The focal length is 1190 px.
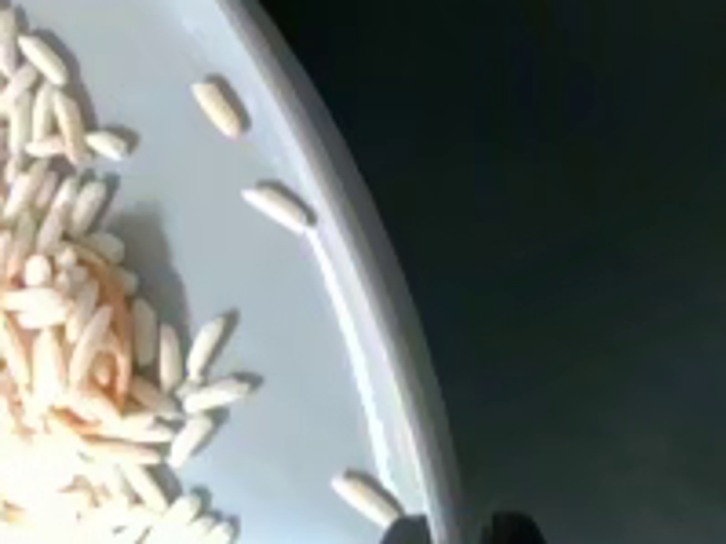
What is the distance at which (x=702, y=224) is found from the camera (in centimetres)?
18.2

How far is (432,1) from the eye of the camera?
19.3cm

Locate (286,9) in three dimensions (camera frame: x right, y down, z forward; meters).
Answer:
(-0.013, -0.045, 0.204)

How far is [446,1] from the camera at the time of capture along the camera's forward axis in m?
0.192

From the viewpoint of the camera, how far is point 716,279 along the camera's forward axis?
0.183 metres

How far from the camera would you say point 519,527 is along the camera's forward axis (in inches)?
3.59

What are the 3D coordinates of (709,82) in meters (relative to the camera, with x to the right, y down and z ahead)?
(0.054, -0.029, 0.178)

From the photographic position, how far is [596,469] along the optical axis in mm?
196

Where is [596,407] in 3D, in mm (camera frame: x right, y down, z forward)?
(39, 22, 195)

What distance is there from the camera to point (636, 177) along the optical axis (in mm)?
185

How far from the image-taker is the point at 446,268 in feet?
0.658

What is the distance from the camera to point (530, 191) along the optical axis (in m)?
0.193
